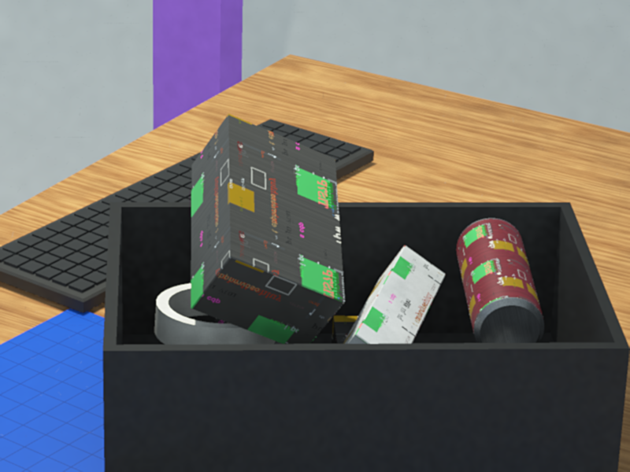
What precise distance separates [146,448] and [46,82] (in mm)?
2808

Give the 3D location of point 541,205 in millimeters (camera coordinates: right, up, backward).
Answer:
(187, 25, -1839)

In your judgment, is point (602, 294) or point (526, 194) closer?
point (602, 294)

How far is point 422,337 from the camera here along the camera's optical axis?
1.87 meters

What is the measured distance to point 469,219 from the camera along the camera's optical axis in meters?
1.84

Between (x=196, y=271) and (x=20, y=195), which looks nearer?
(x=196, y=271)

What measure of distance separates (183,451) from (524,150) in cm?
75.2

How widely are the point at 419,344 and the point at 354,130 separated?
2.359 ft

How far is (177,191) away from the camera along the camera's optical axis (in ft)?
6.89

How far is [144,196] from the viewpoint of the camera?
2.09m

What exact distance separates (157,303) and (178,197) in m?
0.40

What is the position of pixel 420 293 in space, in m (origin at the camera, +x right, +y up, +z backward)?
(0.083, -0.046, -1.754)

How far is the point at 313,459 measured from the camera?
5.364 feet

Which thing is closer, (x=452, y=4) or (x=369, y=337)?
(x=369, y=337)

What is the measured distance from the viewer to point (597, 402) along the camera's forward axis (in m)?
1.63

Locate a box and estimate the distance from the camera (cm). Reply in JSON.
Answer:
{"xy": [398, 302], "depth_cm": 172.0}

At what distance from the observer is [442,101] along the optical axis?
7.819 ft

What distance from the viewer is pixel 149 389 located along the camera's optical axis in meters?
1.60
